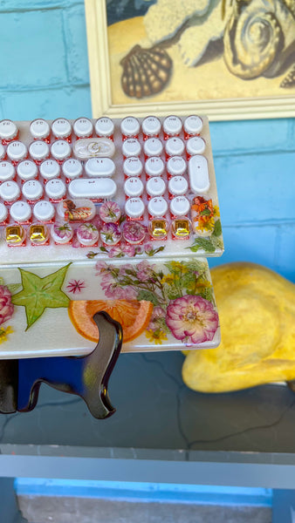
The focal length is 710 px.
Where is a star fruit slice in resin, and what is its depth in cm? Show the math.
Pixel: (41, 294)
Endpoints: (24, 306), (69, 264)
Apparent span = sqrt((69 - 24)^2 + (306 - 264)^2) = 62 px
Real span: about 5.4 cm
Depth = focal length * real span / apparent span = 710 * 5.4 / 62 = 61.8 cm
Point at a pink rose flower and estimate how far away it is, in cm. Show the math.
Pixel: (192, 319)
Endpoints: (168, 307), (215, 331)
Apparent span = sqrt((215 - 168)^2 + (331 - 307)^2) = 53 px
Real span: about 4.5 cm
Depth = focal length * real span / apparent span = 710 * 4.5 / 53 = 60.3 cm
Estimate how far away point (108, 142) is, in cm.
62.3
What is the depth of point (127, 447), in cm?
72.0
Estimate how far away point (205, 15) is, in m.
0.736
